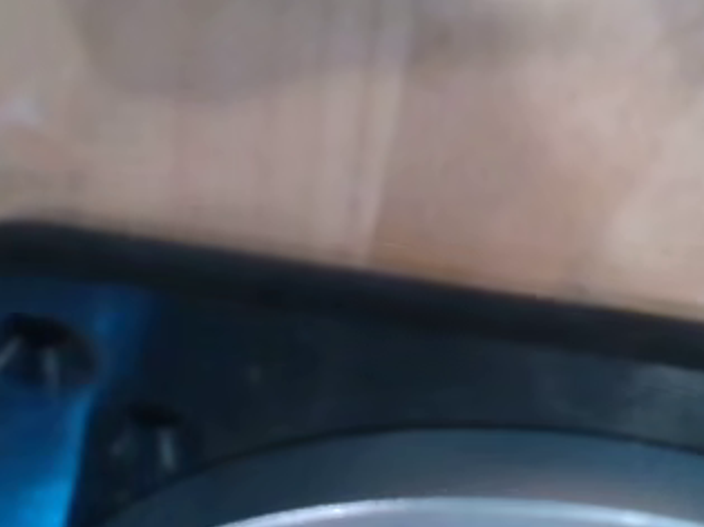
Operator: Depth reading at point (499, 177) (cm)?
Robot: 12.5
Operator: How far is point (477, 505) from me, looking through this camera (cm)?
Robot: 13.5
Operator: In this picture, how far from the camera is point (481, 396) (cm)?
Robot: 13.9
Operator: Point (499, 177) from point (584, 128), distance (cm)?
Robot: 0.9
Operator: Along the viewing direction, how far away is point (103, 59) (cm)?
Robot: 11.8
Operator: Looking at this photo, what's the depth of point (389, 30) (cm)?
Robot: 11.4
